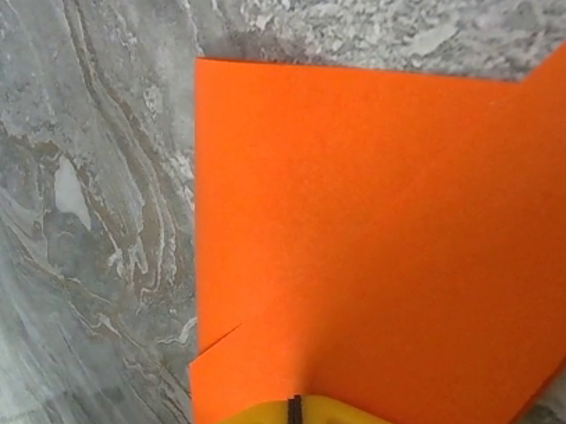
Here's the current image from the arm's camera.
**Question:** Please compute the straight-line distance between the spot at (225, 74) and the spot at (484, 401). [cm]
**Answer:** 6.2cm

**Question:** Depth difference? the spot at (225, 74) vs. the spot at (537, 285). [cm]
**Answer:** 3.0cm

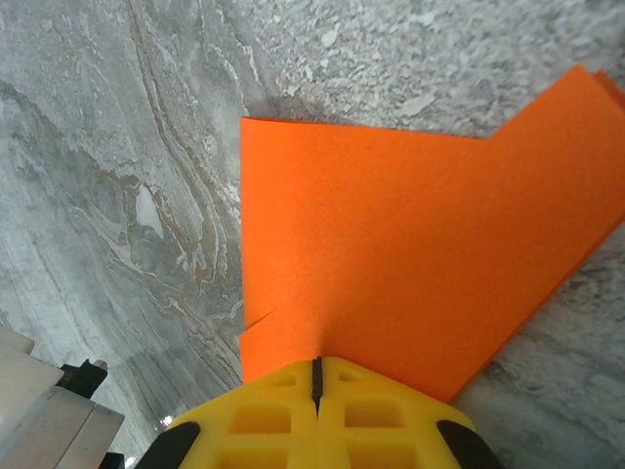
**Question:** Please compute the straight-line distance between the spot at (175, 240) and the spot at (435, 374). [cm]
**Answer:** 9.9cm

